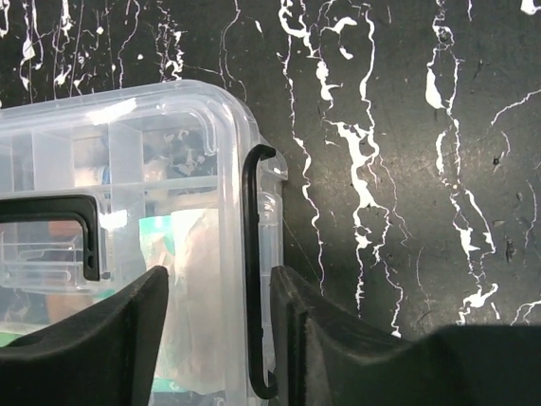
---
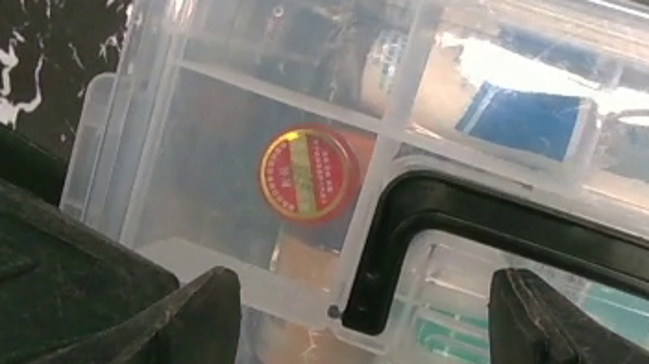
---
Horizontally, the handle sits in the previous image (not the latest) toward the left.
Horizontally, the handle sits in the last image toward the right.
